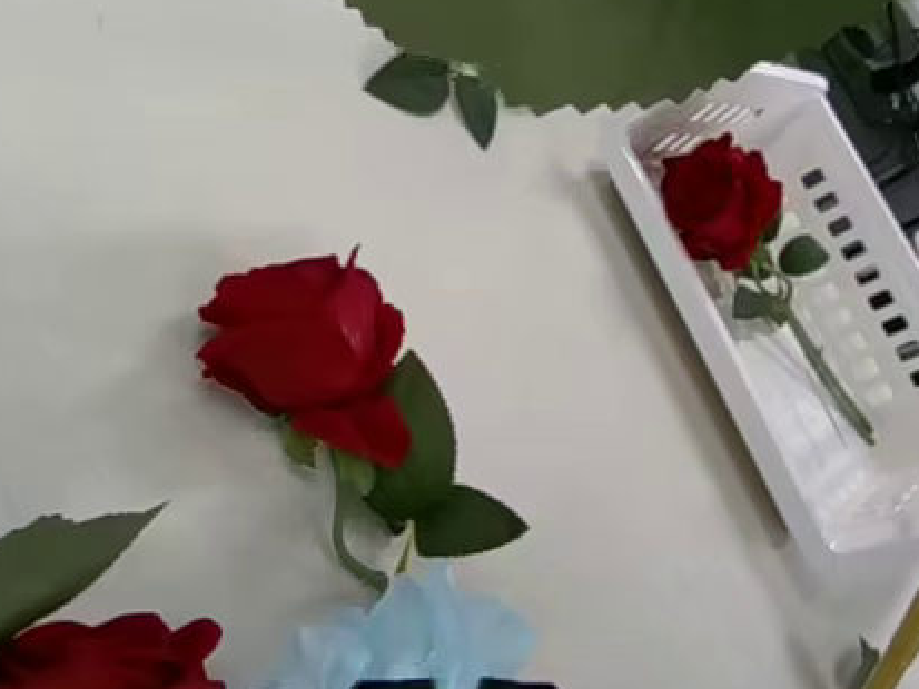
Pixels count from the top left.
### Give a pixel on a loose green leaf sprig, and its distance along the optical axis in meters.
<450, 90>, 0.58 m

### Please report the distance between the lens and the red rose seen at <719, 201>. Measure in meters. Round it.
Around 0.61 m

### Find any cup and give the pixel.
This photo doesn't show any cup.

